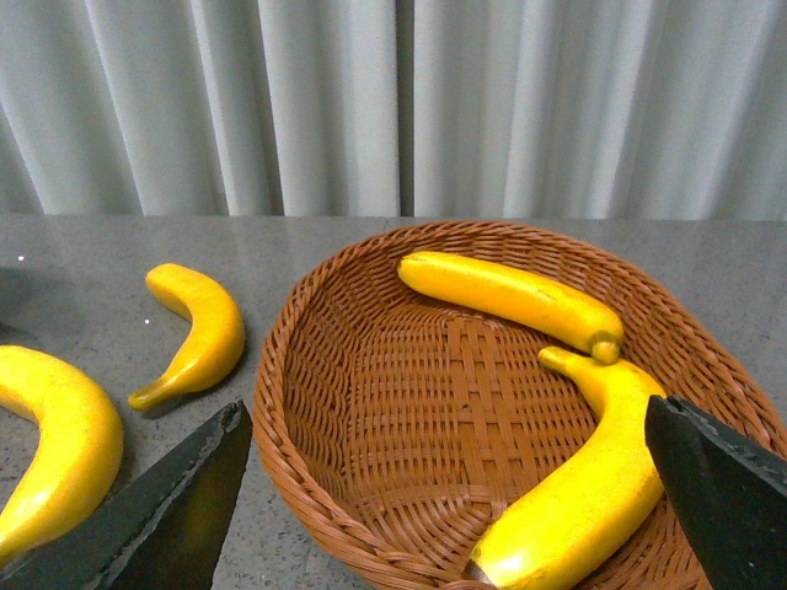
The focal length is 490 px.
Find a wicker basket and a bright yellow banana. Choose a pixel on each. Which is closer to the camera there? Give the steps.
Wicker basket: at (411, 414), depth ≈ 31.1 cm
Bright yellow banana: at (525, 298), depth ≈ 36.5 cm
Depths: 31.1 < 36.5
Closer to the camera: wicker basket
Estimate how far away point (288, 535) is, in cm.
24.9
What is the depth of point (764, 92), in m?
0.561
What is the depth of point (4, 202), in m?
0.686
